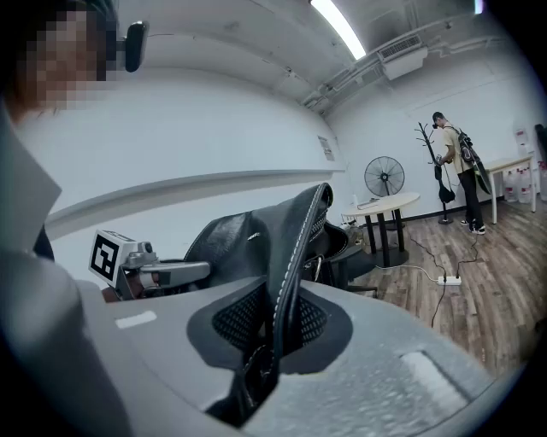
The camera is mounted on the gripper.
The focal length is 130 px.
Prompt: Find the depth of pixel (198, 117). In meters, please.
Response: About 0.951 m

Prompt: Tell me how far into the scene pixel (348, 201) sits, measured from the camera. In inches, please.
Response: About 103.2 in

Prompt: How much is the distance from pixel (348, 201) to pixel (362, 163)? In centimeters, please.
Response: About 90.0 cm

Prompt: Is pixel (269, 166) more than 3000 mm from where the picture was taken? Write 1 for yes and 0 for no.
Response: 0

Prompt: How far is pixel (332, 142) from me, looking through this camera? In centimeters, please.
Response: About 256.2 cm

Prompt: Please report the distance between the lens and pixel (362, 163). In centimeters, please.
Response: About 238.3 cm

